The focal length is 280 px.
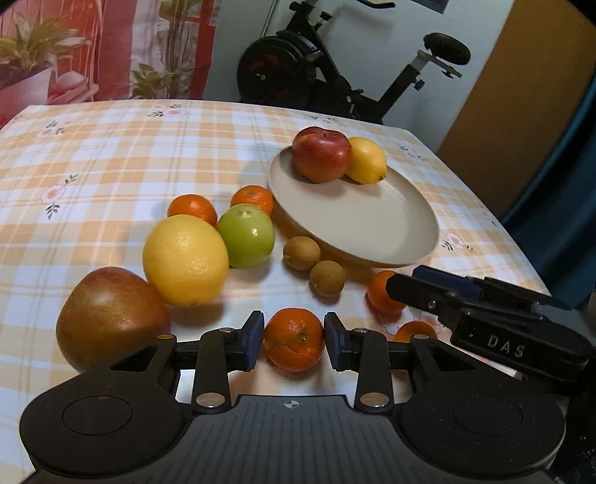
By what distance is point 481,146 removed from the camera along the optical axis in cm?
65.7

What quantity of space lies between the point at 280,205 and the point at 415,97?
4.320ft

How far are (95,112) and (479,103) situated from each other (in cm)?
93.4

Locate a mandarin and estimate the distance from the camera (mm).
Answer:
(294,344), 139 mm

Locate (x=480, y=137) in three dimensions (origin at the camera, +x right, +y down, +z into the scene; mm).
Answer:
(572, -351, 646)

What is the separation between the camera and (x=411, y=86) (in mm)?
1109

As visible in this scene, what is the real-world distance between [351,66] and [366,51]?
12.3cm

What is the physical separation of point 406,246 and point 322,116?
33.4 cm

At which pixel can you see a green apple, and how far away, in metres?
(245, 235), 0.185 metres

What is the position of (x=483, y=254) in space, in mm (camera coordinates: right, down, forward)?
(269, 2, 323)

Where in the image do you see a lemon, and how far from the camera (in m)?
(367, 159), 0.296 m

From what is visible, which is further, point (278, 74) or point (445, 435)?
point (278, 74)

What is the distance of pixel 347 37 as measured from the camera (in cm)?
111.1

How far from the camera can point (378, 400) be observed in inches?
2.37

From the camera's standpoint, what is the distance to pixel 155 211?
224 millimetres

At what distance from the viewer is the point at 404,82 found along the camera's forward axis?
91.0cm

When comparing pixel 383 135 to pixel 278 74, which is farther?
pixel 278 74

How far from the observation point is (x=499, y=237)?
374 mm

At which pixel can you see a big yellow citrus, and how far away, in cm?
(186, 260), 14.9 cm

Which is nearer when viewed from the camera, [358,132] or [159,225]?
[159,225]

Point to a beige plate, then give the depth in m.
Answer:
[372,238], 0.271 m

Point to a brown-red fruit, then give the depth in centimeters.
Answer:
[111, 317], 10.6 centimeters

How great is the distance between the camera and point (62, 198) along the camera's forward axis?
0.660ft
